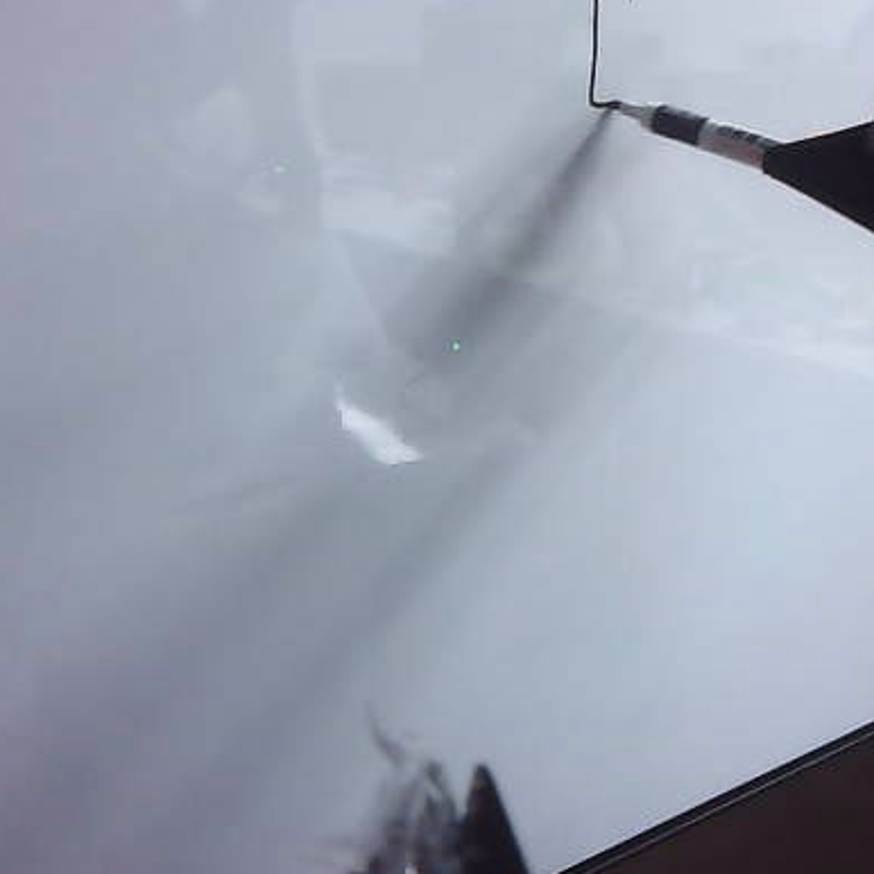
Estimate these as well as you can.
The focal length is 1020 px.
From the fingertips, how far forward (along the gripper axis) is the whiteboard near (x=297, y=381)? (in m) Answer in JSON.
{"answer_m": 0.329}
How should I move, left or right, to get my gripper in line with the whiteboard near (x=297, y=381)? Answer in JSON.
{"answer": "left"}
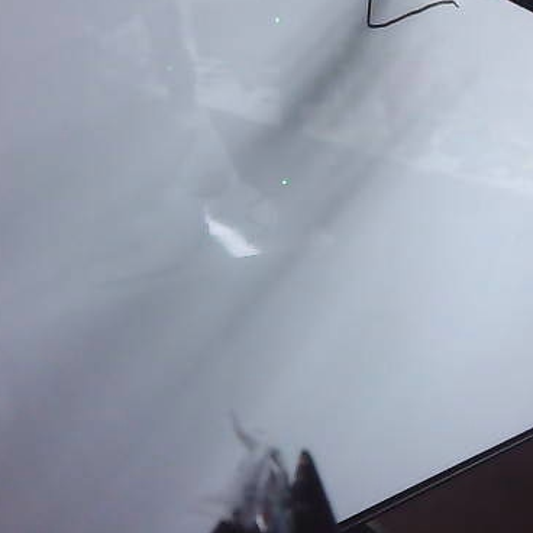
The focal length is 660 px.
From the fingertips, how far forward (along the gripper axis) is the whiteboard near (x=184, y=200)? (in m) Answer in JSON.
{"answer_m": 0.331}
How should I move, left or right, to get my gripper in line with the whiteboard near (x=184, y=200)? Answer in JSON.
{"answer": "left"}
